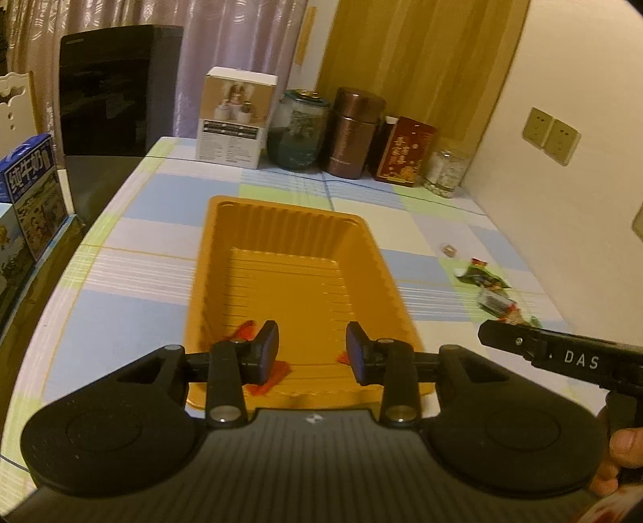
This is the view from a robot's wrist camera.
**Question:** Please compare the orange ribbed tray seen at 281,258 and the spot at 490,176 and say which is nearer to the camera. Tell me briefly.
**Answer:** Looks like the orange ribbed tray seen at 281,258.

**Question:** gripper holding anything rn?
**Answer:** No, the jaws are apart with nothing gripped between them.

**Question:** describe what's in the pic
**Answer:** A black gripper faces an orange plastic tray with a few red bits in it, on a checked tablecloth with small wrapped items to the right and jars, boxes and a brown canister at the back.

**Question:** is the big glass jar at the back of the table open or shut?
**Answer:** shut, lid on

